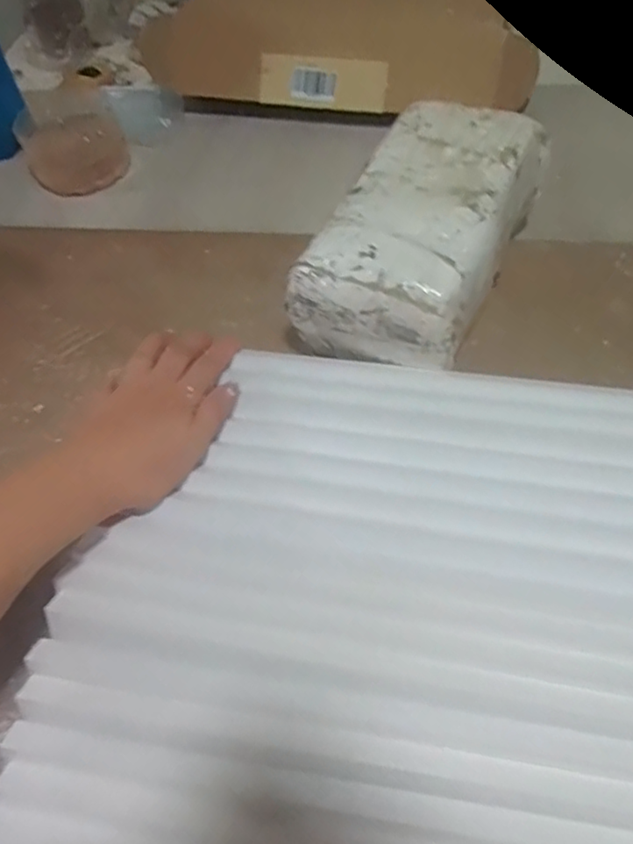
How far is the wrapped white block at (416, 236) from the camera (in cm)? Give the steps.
Endpoints: (474, 107), (344, 358)
Physical size ≈ 21.8 cm
Size in the image = √((474 − 344)² + (358 − 107)²) = 283 px
Focal length ≈ 620 px
Distance = focal length × physical size / size in the image = 620 × 21.8 / 283 = 47.8 cm
